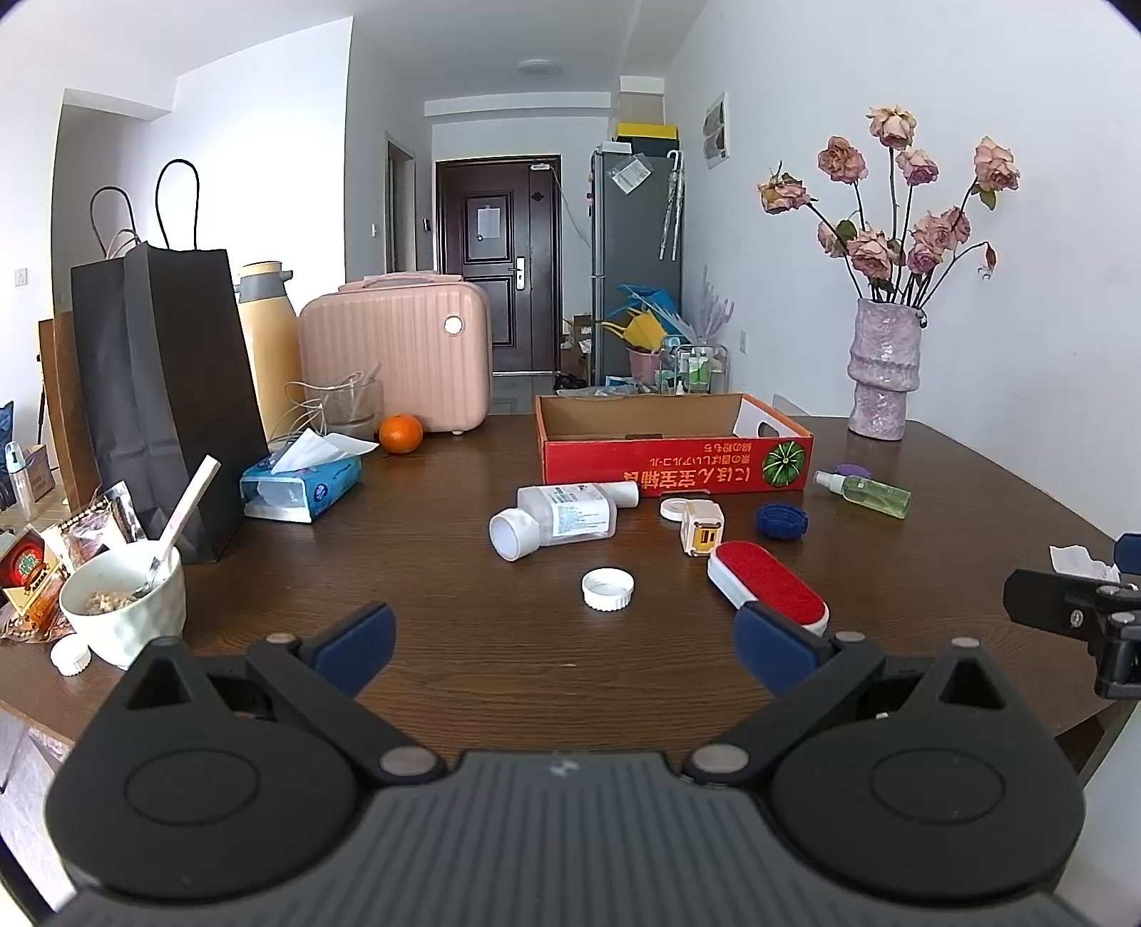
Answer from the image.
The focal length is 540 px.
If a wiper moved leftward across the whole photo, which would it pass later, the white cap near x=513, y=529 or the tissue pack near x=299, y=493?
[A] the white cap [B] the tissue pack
[B]
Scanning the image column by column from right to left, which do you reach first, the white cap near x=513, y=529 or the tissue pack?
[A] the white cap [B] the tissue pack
[A]
